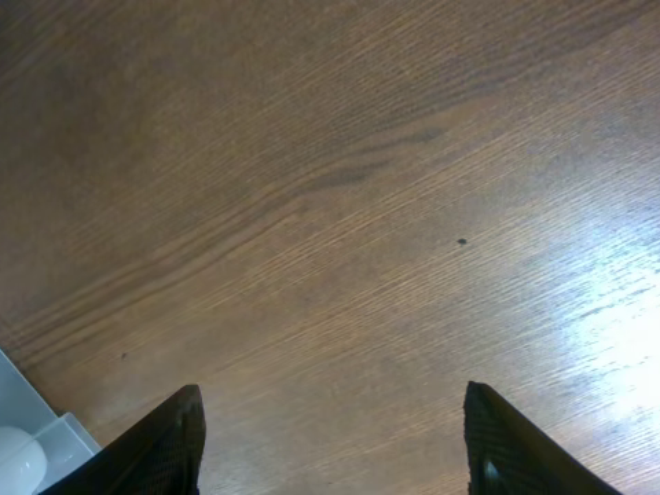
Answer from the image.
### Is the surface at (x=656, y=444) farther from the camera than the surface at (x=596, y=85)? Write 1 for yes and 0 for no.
1

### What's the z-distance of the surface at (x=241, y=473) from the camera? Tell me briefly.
It's 351 millimetres away.

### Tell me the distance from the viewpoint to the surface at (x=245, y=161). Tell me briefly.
The surface at (x=245, y=161) sits about 295 millimetres away.

